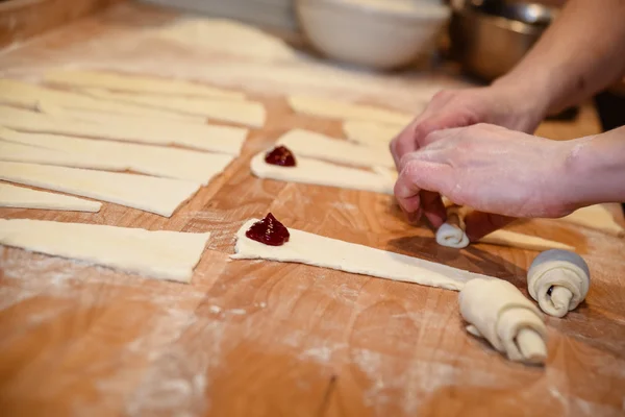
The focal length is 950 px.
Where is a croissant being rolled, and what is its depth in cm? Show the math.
Location: (504, 319)
Edges: (466, 285), (546, 358)
Span in the image = √((546 − 466)² + (358 − 285)²) = 108 px
Real span ≈ 6.2 cm
Distance = focal length × real span ÷ span in the image = 950 × 6.2 ÷ 108 = 54.5 cm
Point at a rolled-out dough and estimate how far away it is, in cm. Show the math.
Location: (352, 259)
Edges: (238, 240), (490, 277)
Span in the image = √((490 − 238)² + (277 − 240)²) = 255 px
Real span ≈ 16.2 cm
Distance = focal length × real span ÷ span in the image = 950 × 16.2 ÷ 255 = 60.4 cm
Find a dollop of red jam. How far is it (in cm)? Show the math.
Location: (269, 231)
Edges: (248, 229), (290, 235)
Span in the image = √((290 − 248)² + (235 − 229)²) = 42 px
Real span ≈ 2.7 cm
Distance = focal length × real span ÷ span in the image = 950 × 2.7 ÷ 42 = 61.1 cm
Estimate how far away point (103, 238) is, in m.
0.582
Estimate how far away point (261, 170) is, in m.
0.702
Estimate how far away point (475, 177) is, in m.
0.579
